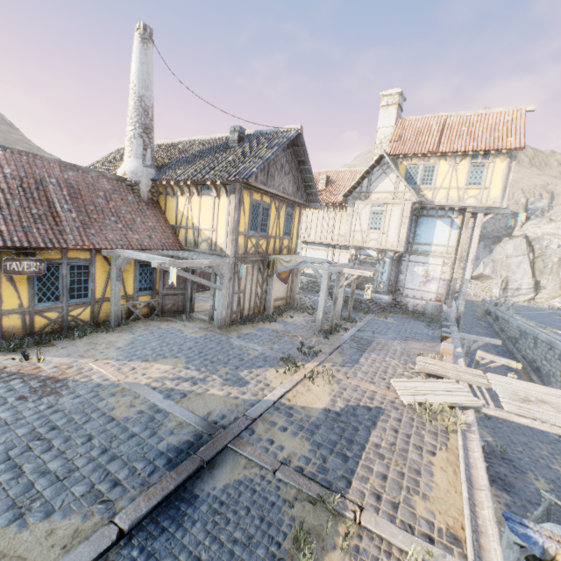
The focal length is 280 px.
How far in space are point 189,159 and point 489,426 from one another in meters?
18.2

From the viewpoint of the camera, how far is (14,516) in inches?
144

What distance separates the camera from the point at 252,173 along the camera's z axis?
10.1 metres

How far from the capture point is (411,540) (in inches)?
154

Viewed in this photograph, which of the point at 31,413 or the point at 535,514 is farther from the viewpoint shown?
the point at 535,514

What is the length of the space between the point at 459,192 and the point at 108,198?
18.2 m

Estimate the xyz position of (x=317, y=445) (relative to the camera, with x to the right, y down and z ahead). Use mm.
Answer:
(735, 3261, 5535)

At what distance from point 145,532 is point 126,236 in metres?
9.49

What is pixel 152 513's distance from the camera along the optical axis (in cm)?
392

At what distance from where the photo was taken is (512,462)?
10.4 m

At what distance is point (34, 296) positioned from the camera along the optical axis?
848cm

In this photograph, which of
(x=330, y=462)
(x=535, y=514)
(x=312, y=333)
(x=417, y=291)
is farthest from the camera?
(x=417, y=291)

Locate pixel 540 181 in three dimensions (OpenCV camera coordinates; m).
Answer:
(70.65, -27.04, 76.25)

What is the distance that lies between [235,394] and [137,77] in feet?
43.9

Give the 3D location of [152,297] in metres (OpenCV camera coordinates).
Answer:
(-5.50, 0.73, 12.01)

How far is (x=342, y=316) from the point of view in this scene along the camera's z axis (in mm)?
15070

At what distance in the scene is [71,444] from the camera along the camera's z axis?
16.1ft

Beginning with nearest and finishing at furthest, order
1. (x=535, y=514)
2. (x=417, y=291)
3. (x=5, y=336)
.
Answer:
(x=535, y=514) → (x=5, y=336) → (x=417, y=291)

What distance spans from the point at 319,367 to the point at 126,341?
6443 mm

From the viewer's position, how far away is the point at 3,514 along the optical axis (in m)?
3.66

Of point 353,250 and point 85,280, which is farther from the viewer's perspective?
point 353,250

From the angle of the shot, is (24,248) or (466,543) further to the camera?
(24,248)

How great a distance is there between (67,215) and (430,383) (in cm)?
1262
